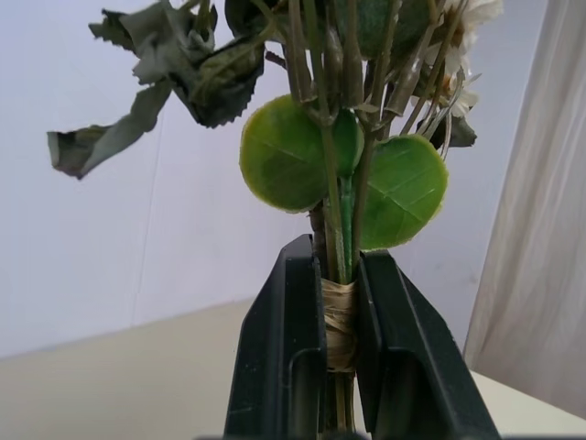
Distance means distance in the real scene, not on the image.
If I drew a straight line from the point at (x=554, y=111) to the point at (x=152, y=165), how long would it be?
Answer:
980 mm
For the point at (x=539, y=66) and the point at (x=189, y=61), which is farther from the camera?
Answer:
the point at (x=539, y=66)
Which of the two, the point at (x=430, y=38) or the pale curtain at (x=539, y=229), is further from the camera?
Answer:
the pale curtain at (x=539, y=229)
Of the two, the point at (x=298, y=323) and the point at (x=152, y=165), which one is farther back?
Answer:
the point at (x=152, y=165)
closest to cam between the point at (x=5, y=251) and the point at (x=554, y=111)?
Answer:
the point at (x=5, y=251)
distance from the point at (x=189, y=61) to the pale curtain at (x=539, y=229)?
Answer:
1092 mm
